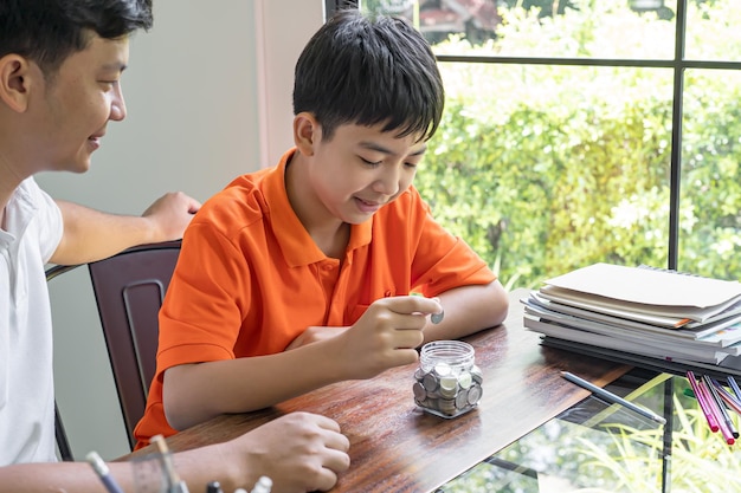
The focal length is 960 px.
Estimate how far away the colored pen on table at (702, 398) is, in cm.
131.2
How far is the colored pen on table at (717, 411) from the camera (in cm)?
129.2
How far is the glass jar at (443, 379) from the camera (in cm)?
128.3
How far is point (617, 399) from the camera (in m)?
1.34
